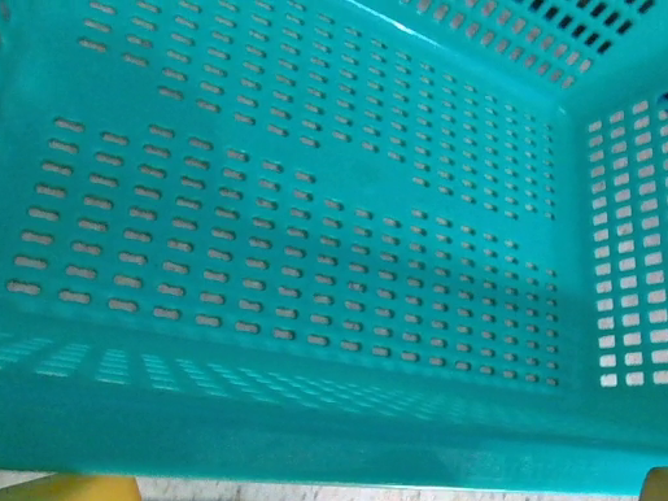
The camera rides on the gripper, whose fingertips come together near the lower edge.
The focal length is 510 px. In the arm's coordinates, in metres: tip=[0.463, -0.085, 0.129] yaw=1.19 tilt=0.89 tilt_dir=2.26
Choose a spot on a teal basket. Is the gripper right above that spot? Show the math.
Teal basket: pixel (367, 240)
Where the gripper would land: (374, 492)
Gap right in the picture ≈ 0.049 m
Gap up in the picture ≈ 0.100 m
Picture right, in the arm's axes = (cos(yaw), sin(yaw)) = (cos(1.19), sin(1.19)) = (0.372, 0.928)
Picture up, in the arm's axes = (-sin(yaw), cos(yaw)) = (-0.928, 0.372)
Move = gap right × picture right + gap up × picture up = 0.049 × (0.372, 0.928) + 0.100 × (-0.928, 0.372) = (-0.075, 0.083) m
Target = tip + move = (0.463, -0.085) + (-0.075, 0.083) = (0.388, -0.002) m
Distance to move = √((-0.075)² + 0.083²) = 0.112 m
Lined up (within 0.02 m)? 0.112 ≥ 0.02, so no
